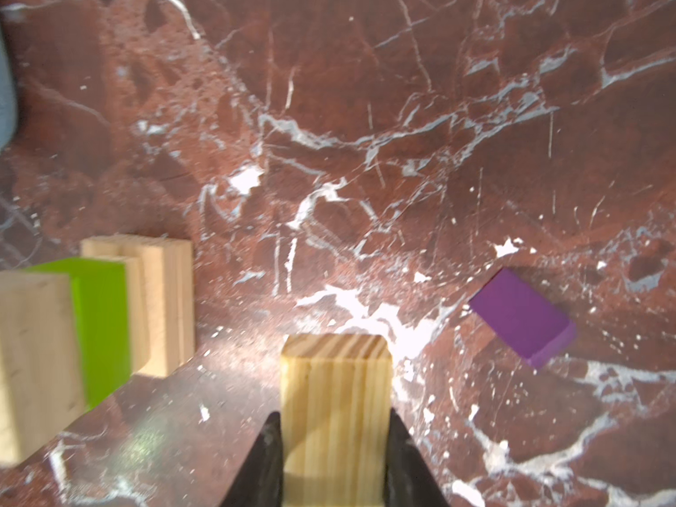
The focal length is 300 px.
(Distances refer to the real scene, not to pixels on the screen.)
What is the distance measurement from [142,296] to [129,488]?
0.575 feet

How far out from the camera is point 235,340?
0.202 meters

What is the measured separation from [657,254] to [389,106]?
0.544 feet

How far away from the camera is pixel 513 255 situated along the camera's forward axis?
177mm

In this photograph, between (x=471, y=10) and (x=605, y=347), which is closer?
(x=471, y=10)

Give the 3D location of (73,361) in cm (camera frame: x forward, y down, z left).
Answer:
(12.5, 4.3, 11.3)

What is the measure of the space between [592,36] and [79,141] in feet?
0.969

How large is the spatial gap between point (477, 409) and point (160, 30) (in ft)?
0.947

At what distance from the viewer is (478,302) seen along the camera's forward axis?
0.593ft

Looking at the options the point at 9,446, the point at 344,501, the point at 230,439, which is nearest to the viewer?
the point at 344,501

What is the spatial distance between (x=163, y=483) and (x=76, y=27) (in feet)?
0.981

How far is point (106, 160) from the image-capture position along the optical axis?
188 millimetres

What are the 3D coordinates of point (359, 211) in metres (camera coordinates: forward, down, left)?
(0.180, -0.023, -0.012)

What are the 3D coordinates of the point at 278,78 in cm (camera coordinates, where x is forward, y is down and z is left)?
(17.1, -9.3, 3.4)

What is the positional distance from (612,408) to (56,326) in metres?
0.295

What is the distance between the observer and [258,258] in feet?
0.626

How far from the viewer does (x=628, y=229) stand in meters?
0.170

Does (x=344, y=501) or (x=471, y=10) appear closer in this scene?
(x=344, y=501)

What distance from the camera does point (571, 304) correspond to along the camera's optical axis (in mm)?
180

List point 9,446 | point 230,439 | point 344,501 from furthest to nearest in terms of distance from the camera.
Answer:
point 230,439
point 9,446
point 344,501

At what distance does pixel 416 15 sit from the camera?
6.29 inches

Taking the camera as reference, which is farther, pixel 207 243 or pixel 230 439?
pixel 230 439

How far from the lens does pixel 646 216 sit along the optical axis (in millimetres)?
168
